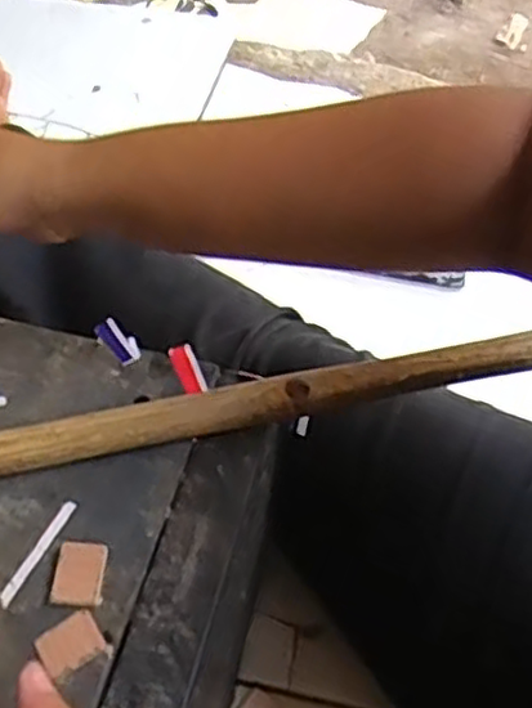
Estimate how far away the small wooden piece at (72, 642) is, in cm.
32.0
